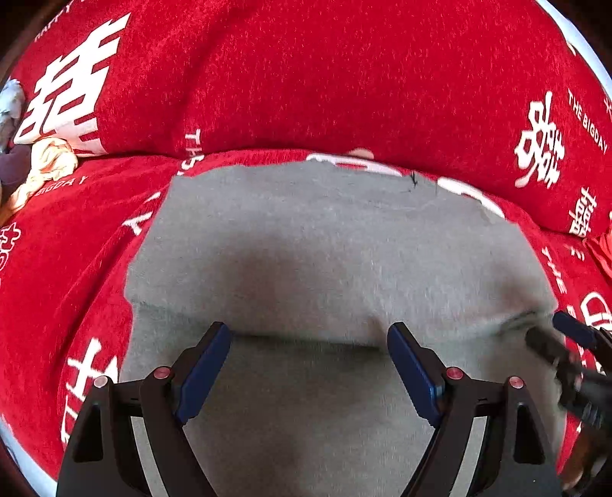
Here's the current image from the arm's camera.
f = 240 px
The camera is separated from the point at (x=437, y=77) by 183 millimetres.
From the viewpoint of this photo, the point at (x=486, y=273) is 163 millimetres away.
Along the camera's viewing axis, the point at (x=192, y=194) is 191 millimetres out.
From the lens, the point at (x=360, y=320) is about 137 millimetres away.
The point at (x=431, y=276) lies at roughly 158 millimetres from the camera.
